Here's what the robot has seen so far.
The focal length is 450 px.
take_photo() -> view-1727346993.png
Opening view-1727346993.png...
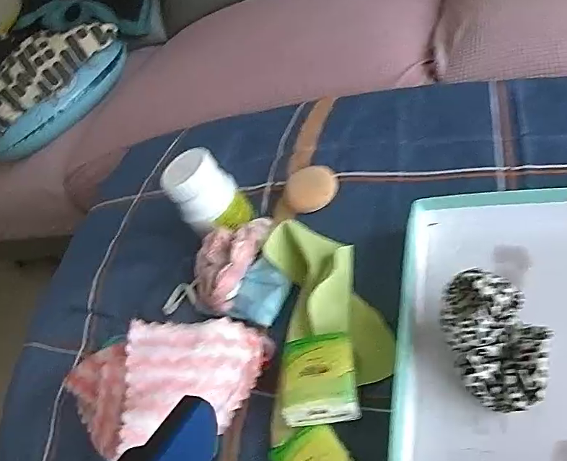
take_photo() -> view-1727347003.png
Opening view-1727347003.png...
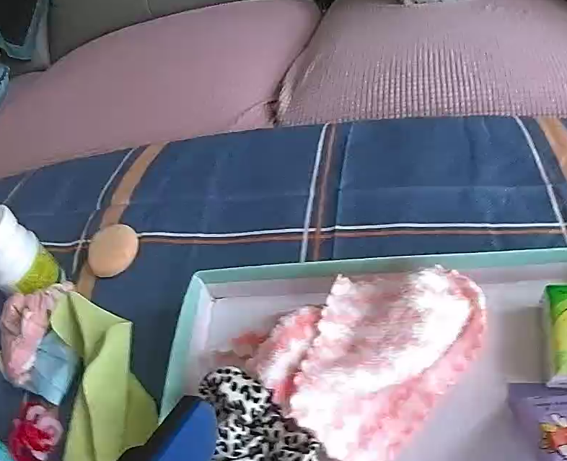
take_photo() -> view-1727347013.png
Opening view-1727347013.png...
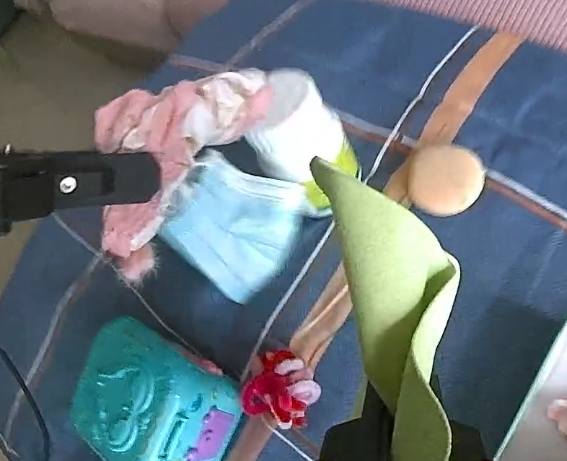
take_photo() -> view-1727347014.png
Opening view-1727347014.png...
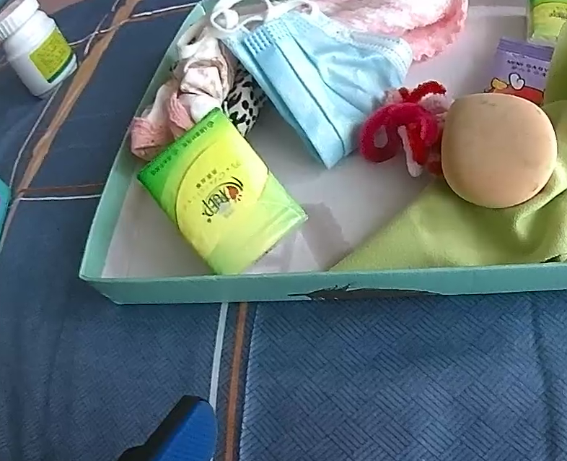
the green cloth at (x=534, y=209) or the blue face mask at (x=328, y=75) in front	green cloth
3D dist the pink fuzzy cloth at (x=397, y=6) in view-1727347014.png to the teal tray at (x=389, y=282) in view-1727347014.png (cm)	17
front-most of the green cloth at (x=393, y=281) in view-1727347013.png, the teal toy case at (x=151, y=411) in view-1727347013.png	green cloth
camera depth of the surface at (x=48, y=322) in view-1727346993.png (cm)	50
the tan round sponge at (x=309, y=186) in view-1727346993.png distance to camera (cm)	42
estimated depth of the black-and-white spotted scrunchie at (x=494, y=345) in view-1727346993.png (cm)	24
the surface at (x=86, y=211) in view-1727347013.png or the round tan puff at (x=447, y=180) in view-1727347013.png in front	round tan puff at (x=447, y=180) in view-1727347013.png
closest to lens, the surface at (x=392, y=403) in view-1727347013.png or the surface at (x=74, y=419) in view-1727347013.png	surface at (x=392, y=403) in view-1727347013.png
